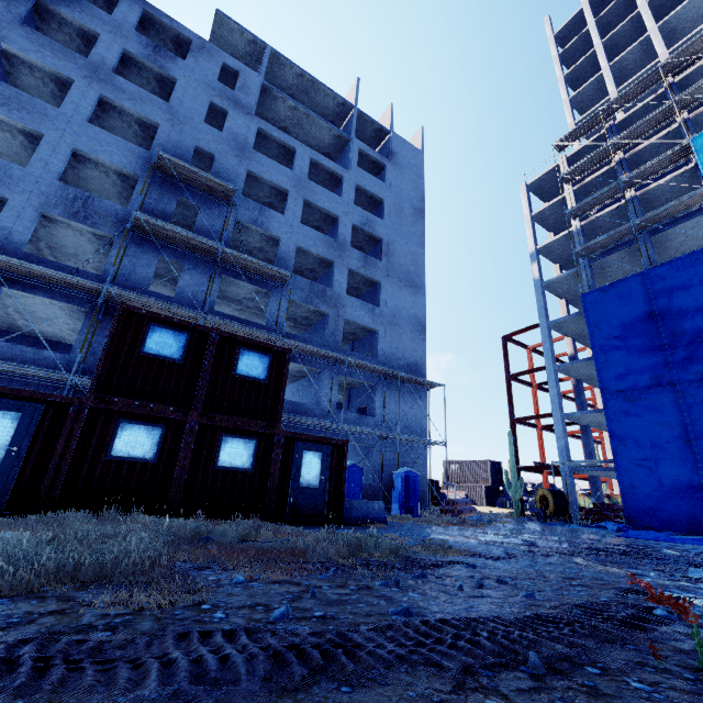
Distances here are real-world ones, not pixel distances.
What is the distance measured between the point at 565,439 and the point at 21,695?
31100 mm

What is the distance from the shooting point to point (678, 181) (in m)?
25.6

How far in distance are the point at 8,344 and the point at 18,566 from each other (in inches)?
588

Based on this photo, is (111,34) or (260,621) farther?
(111,34)

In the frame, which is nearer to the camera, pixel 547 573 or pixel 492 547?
pixel 547 573

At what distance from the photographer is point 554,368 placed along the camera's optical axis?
2878 centimetres

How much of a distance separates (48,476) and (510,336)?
112 ft

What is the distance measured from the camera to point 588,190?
31.6 m

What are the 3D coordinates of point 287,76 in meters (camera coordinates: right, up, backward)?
(-5.28, 22.59, -28.86)

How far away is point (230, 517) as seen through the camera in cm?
927

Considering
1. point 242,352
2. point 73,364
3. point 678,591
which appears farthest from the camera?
point 73,364

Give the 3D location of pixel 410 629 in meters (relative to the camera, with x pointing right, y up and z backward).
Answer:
(0.46, -2.16, -2.73)

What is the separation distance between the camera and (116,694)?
172 cm

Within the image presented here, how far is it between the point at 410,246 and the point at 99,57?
2252cm

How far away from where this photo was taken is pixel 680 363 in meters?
20.6

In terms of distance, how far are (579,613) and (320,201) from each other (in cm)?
2593

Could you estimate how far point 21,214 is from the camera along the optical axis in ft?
50.3

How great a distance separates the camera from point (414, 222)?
3069 cm

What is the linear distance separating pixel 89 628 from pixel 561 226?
142 ft

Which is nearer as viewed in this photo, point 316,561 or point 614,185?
point 316,561

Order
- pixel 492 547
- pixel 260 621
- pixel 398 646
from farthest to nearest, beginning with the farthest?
pixel 492 547, pixel 260 621, pixel 398 646

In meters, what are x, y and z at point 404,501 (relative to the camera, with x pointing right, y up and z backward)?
(2.94, -8.28, -19.42)

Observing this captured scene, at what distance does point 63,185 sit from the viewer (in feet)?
54.2
